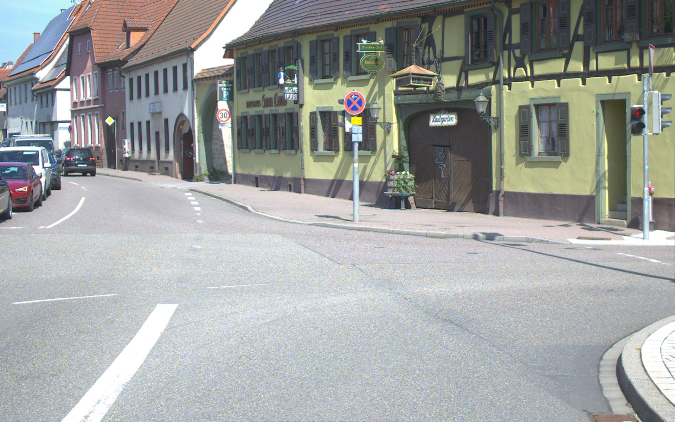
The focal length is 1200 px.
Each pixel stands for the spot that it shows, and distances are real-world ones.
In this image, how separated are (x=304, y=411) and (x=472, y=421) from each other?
116cm

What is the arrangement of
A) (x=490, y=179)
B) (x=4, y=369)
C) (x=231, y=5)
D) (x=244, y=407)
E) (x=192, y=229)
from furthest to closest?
1. (x=231, y=5)
2. (x=490, y=179)
3. (x=192, y=229)
4. (x=4, y=369)
5. (x=244, y=407)

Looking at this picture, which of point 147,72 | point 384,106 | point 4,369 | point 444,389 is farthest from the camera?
point 147,72

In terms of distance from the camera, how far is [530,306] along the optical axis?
1446 cm

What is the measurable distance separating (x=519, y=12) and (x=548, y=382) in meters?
25.1

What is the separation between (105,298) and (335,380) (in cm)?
630

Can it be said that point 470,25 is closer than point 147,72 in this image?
Yes

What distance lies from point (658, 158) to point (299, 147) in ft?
68.6

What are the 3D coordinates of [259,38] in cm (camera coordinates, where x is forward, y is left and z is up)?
(4958, 312, 686)

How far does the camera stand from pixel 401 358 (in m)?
10.5

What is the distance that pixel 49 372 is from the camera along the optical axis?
9717 mm

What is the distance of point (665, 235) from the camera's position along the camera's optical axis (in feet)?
93.6

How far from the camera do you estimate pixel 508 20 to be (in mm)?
33632

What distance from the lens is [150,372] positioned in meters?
9.72

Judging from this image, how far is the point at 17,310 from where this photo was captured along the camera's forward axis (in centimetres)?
1377

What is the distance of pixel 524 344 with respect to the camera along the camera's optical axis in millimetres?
11402

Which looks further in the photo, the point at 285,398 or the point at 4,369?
the point at 4,369

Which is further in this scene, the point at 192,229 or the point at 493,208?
the point at 493,208

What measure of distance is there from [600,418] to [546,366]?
2.19 m

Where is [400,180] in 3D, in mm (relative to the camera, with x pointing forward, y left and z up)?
(37716, -2038, 812)

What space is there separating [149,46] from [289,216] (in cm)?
4000

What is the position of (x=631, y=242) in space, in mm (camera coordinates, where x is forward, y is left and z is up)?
(26915, -6610, -801)

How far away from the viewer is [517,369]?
992 centimetres
